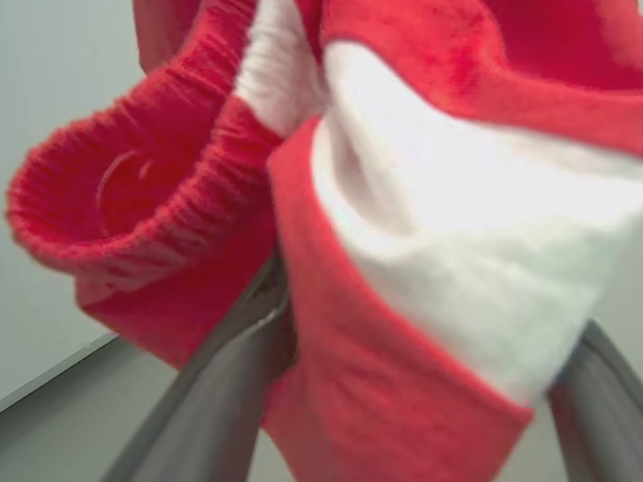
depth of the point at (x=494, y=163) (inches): 2.6
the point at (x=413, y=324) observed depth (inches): 2.6
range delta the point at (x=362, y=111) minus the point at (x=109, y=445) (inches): -26.5
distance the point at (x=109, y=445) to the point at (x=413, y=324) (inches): 31.9
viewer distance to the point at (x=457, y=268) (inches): 2.5
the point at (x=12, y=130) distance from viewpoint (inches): 23.7
